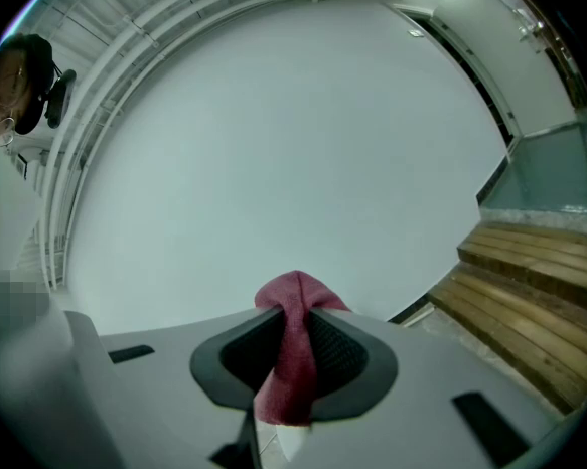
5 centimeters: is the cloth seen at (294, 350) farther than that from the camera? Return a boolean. True
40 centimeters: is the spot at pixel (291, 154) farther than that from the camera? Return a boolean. True
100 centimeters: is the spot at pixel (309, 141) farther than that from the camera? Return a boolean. False
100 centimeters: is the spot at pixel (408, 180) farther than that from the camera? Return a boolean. False
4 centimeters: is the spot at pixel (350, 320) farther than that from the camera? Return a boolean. True
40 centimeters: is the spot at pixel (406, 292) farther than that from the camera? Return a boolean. True
